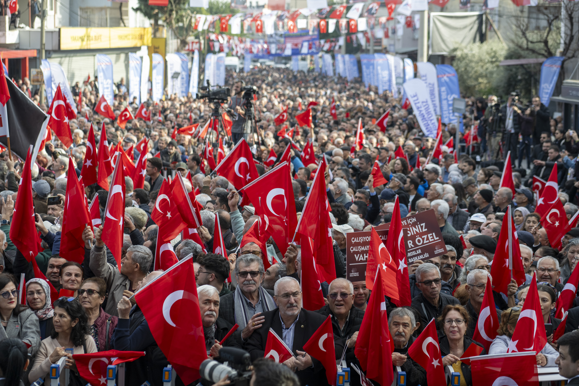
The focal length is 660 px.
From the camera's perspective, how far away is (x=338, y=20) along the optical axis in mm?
47500

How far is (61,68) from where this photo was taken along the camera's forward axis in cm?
1931

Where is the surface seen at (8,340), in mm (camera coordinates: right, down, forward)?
(-1698, 893, 3969)

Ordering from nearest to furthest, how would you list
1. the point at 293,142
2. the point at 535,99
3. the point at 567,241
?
the point at 567,241 < the point at 293,142 < the point at 535,99

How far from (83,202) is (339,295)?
2.74 metres

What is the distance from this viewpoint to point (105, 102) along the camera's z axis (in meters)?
18.3

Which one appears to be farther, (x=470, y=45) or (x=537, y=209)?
(x=470, y=45)

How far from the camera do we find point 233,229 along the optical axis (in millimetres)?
7688

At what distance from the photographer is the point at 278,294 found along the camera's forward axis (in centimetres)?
490

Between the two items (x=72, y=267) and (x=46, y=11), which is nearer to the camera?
(x=72, y=267)

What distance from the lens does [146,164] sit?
11297 millimetres

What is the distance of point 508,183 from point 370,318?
21.2 feet

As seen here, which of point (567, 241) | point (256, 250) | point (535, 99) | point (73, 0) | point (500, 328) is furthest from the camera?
point (73, 0)

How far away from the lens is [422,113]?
57.7 ft

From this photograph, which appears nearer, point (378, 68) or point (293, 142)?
point (293, 142)

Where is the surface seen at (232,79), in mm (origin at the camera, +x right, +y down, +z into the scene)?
(-5025, -10008, 57812)

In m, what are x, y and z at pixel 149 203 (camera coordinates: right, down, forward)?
(-1.98, 0.15, 9.24)

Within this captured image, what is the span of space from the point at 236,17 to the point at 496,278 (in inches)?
1592

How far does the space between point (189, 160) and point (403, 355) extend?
8519mm

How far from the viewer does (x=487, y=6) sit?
27359 mm

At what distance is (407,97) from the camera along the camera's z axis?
18062 millimetres

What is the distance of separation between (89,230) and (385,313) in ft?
10.6

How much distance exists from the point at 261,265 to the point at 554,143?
11619 mm
